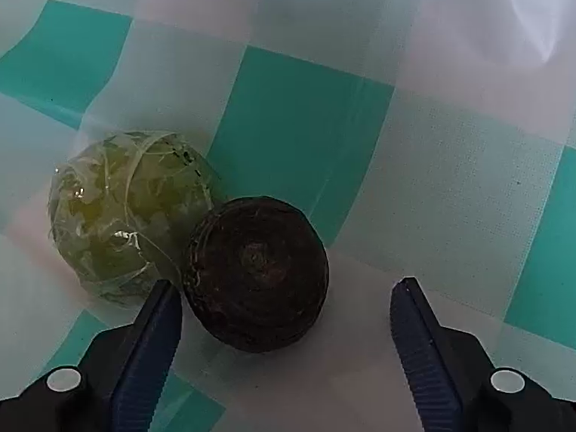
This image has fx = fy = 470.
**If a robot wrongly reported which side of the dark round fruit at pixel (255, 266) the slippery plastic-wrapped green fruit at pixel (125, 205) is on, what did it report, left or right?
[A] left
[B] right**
B

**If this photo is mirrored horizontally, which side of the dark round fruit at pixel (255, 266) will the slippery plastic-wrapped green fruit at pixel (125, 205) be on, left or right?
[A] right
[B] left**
A

